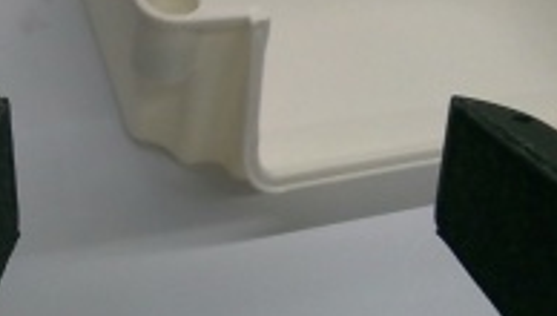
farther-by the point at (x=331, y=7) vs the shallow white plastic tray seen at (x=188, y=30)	16.1 cm
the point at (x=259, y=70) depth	18.1 cm
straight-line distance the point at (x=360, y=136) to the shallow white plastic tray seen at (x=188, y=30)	11.9 cm
